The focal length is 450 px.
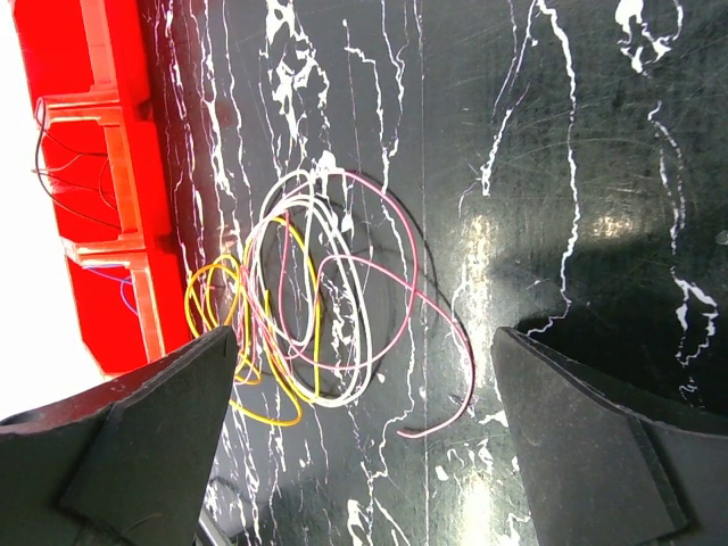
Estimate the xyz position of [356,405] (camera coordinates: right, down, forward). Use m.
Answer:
(-0.006, 0.066, 0.230)

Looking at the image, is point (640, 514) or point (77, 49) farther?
point (77, 49)

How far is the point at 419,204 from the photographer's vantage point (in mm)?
170

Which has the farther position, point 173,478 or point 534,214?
point 534,214

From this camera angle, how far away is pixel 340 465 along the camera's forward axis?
25.6 cm

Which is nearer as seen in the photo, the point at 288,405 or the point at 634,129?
the point at 634,129

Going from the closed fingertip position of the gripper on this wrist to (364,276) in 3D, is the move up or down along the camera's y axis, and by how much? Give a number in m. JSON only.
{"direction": "up", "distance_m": 0.020}

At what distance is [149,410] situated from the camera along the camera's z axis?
0.301ft

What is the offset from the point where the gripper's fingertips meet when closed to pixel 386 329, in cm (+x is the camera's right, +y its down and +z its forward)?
(1.0, 0.4, 5.0)

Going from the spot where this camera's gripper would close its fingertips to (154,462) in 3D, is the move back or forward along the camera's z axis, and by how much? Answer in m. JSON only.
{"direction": "back", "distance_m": 0.056}

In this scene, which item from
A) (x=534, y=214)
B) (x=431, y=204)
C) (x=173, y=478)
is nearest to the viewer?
(x=173, y=478)

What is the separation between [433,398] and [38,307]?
674 millimetres

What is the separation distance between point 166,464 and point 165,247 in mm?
349

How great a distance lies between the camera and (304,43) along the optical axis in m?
0.207

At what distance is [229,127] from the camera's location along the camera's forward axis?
286 mm

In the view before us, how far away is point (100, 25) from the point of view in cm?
34.8

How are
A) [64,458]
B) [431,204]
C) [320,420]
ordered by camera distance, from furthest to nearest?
1. [320,420]
2. [431,204]
3. [64,458]

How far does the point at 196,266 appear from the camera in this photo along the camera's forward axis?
0.387 meters

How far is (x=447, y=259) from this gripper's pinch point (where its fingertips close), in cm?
4.3

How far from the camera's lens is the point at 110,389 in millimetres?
92

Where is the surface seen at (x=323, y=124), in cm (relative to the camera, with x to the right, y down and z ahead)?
(-2.1, -7.1, 20.7)

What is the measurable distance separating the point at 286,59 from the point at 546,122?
14.7cm

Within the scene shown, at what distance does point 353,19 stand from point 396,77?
3.6cm

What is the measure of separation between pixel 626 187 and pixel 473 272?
56 millimetres

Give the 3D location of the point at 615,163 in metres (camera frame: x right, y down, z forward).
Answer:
(0.064, -0.030, 0.114)

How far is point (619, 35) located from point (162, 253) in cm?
39.0

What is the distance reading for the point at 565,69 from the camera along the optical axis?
0.119 m
